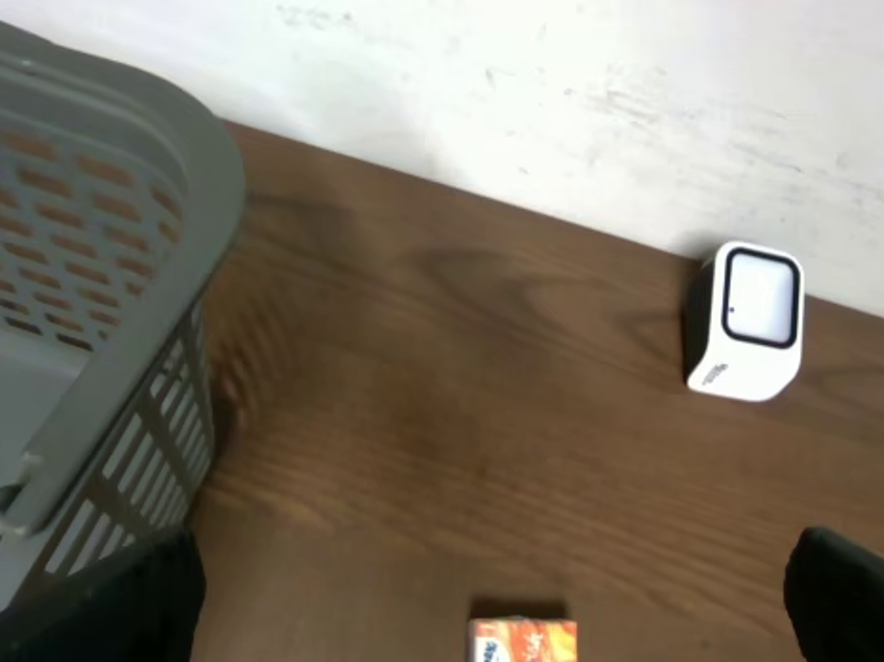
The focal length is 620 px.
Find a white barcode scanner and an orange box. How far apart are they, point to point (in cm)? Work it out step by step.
White barcode scanner: pixel (744, 306), depth ~ 53.4 cm
Orange box: pixel (526, 651), depth ~ 40.5 cm
Gap across the image ~ 30.7 cm
Depth gap = 53.4 - 40.5 = 12.9 cm
Distance = sqrt(gap across the image**2 + depth gap**2) = sqrt(30.7**2 + 12.9**2) = 33.3 cm
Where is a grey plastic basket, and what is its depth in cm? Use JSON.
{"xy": [61, 188], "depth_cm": 33.4}
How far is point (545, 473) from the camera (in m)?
0.501
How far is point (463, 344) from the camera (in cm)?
54.4
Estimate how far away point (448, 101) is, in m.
0.549
